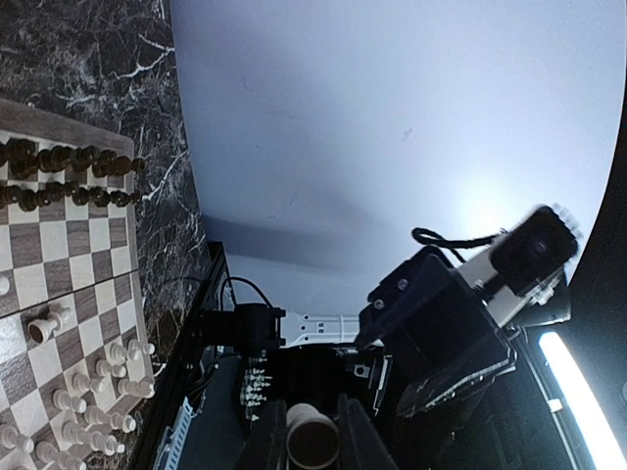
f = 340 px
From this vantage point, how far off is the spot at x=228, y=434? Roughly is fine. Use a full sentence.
The spot at x=228, y=434 has a depth from the camera of 66 centimetres.
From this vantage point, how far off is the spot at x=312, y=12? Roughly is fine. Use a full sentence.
The spot at x=312, y=12 has a depth from the camera of 49 centimetres.
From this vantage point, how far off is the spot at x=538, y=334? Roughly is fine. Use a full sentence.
The spot at x=538, y=334 has a depth from the camera of 68 centimetres.
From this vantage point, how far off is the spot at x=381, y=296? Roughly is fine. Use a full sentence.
The spot at x=381, y=296 has a depth from the camera of 22 centimetres.
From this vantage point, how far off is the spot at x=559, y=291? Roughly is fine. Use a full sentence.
The spot at x=559, y=291 has a depth from the camera of 21 centimetres.
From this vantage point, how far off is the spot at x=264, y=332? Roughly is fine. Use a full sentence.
The spot at x=264, y=332 has a depth from the camera of 52 centimetres.
